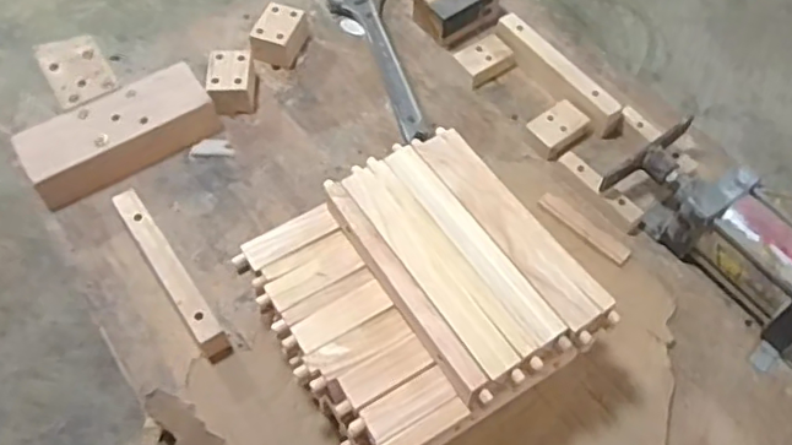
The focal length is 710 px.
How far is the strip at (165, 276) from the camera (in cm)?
80.6
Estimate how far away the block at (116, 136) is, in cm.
90.5
